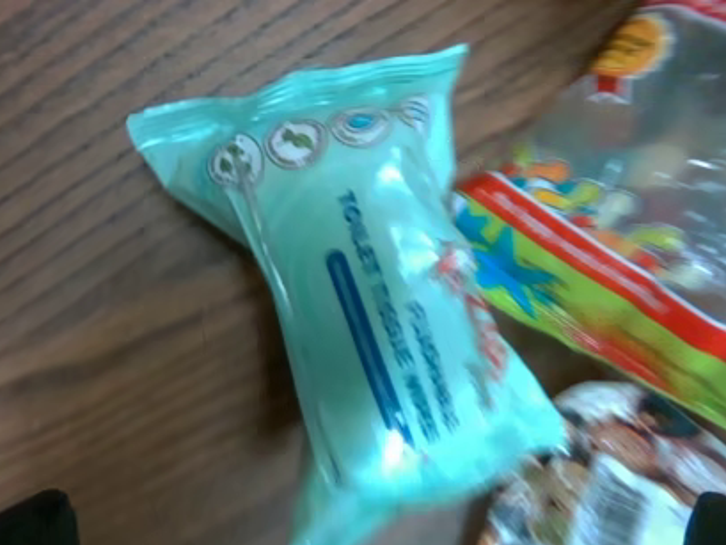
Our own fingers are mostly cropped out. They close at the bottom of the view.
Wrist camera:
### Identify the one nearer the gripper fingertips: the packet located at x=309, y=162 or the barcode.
My pick is the packet.

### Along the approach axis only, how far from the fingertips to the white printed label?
Around 5 cm forward.

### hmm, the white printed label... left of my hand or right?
For the white printed label, it's right.

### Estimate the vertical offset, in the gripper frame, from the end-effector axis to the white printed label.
Roughly 6 cm down.

